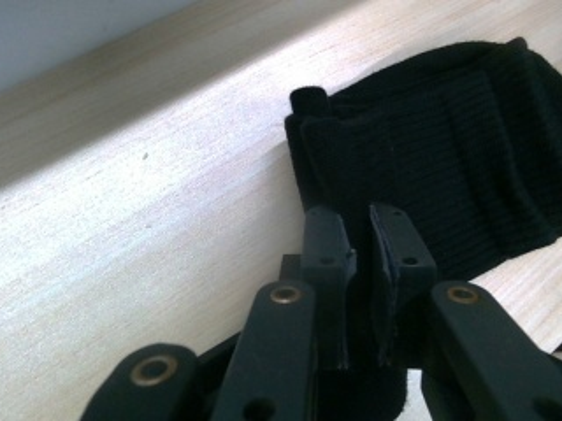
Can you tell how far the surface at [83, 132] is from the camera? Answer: 135 mm
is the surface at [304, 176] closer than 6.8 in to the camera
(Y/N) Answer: Y
